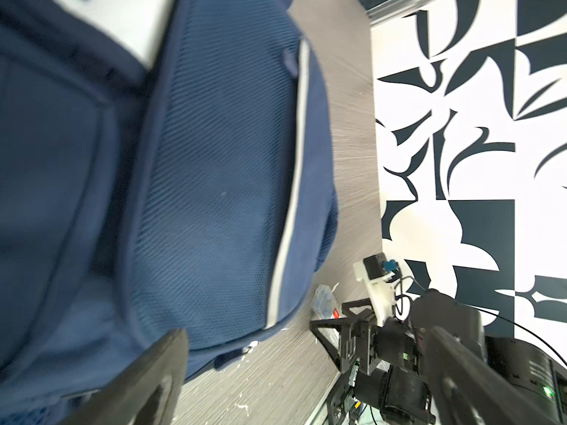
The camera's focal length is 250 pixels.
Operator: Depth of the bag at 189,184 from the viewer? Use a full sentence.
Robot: The bag at 189,184 is at a depth of 13.9 cm.
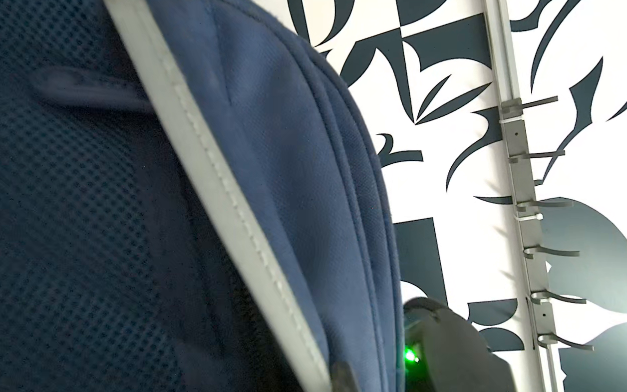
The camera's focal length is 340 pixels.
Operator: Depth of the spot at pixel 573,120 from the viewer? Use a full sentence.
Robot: The spot at pixel 573,120 is at a depth of 53.4 cm.
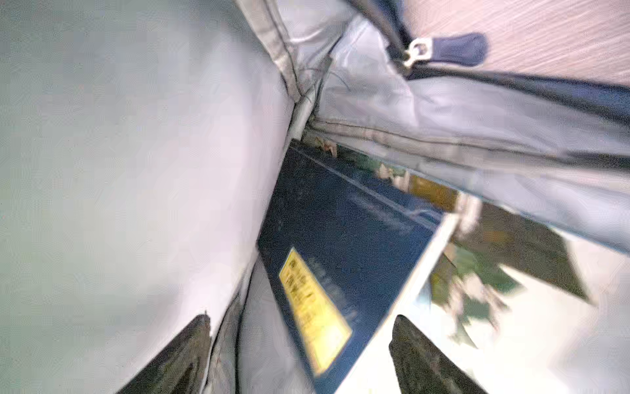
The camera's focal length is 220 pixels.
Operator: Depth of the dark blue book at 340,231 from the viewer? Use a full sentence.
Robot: The dark blue book at 340,231 is at a depth of 16.0 cm.
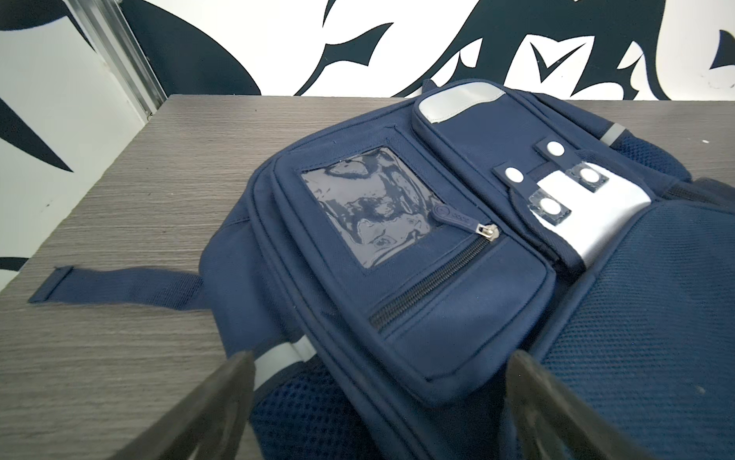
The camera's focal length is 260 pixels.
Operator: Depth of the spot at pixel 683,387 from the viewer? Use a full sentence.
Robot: The spot at pixel 683,387 is at a depth of 10.8 cm.
